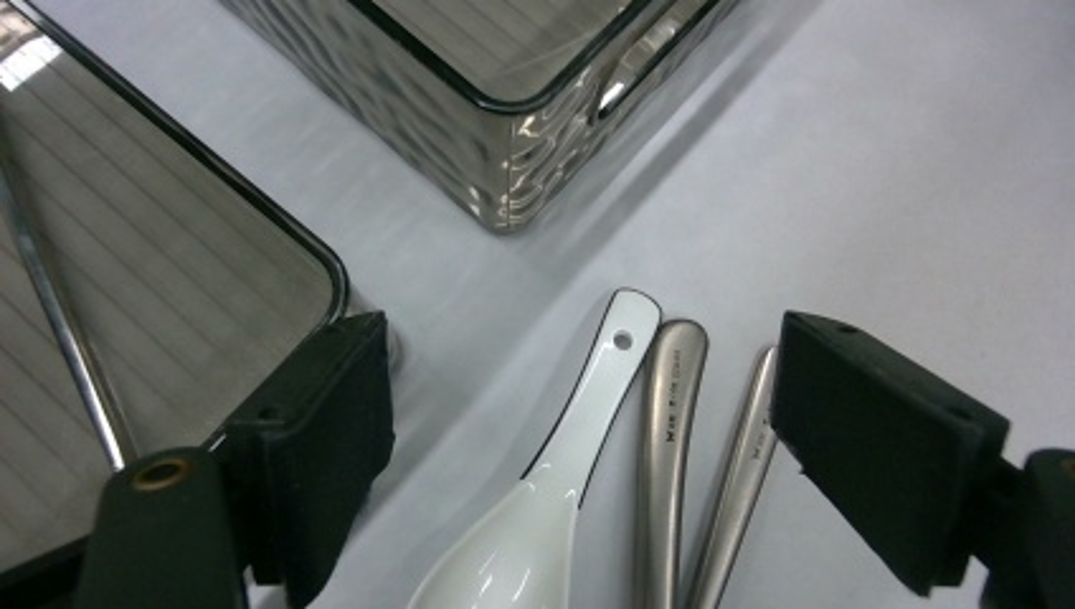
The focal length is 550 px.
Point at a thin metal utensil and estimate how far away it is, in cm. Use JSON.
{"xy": [744, 470], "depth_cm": 17.1}
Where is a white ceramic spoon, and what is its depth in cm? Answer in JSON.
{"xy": [505, 564], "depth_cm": 16.1}
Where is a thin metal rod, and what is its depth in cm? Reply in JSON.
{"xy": [105, 414], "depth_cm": 16.2}
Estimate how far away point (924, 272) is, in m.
0.191
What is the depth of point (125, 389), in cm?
16.5
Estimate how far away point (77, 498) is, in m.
0.157
